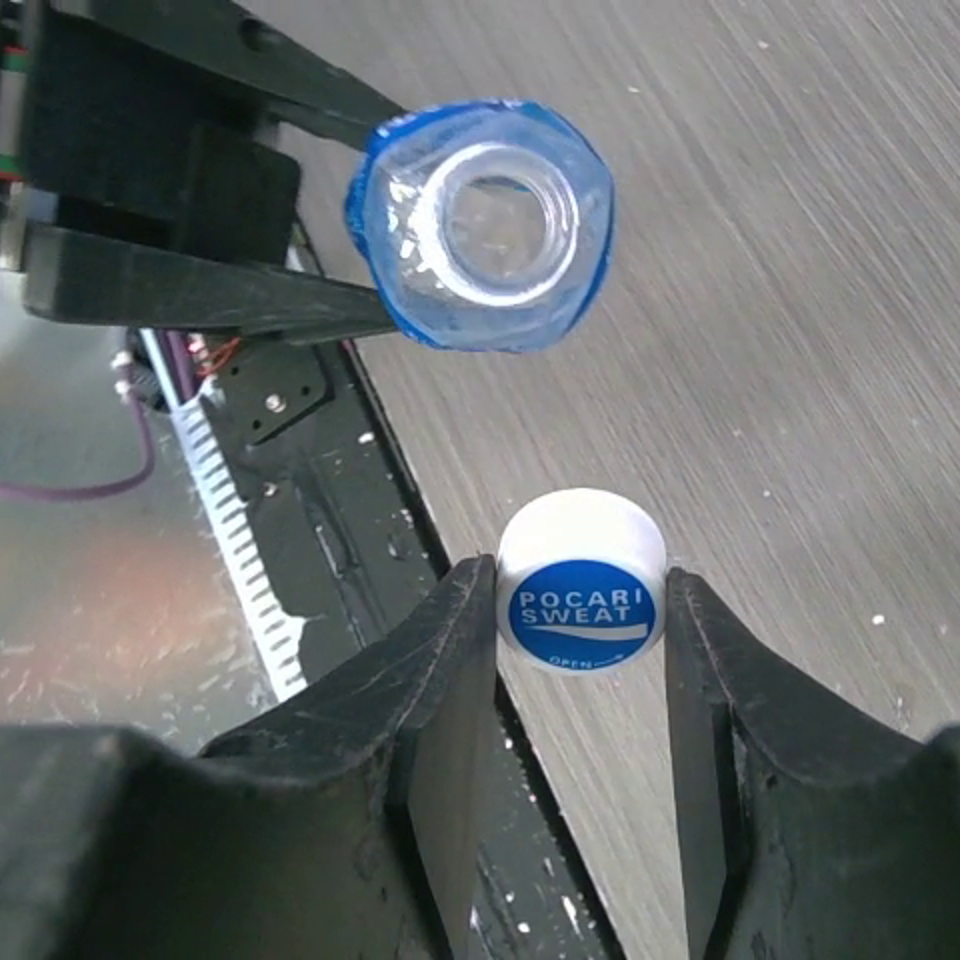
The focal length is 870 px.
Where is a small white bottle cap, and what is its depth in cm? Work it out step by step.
Pixel: (579, 541)
Edge pixels: (583, 489), (583, 673)
Apparent size = 673 - 489 = 184 px
Physical size ≈ 3.0 cm
Depth = focal length * physical size / apparent size = 870 * 3.0 / 184 = 14.2 cm
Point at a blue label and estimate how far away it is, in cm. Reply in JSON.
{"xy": [585, 615], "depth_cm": 13.7}
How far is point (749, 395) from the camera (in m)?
0.444
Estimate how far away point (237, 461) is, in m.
0.543
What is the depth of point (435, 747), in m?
0.075
